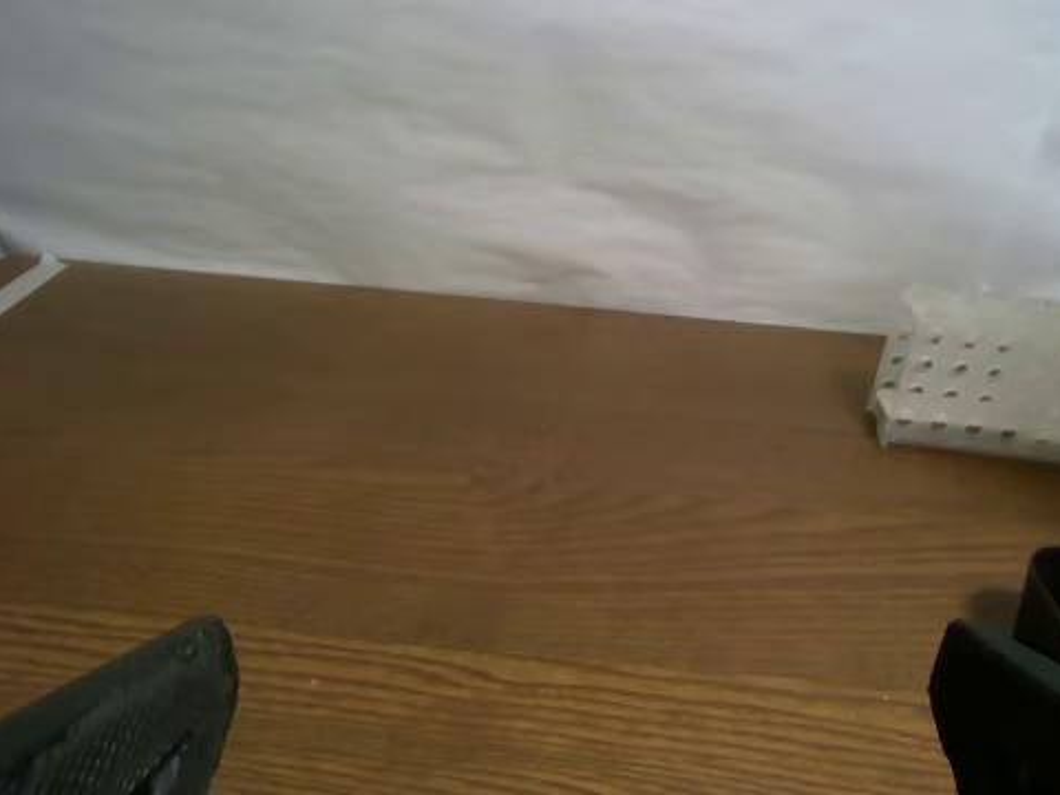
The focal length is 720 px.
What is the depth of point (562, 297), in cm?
62.5
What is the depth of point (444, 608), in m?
0.327
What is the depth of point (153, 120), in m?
0.567
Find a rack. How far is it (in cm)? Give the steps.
Position in the image: (1039, 380)
Opposite edges: (1037, 461), (1059, 301)
Size in pixels = √((1059 - 1037)² + (461 - 301)²) = 162 px
Physical size ≈ 10.4 cm
Distance = focal length × physical size / size in pixels = 720 × 10.4 / 162 = 46.2 cm
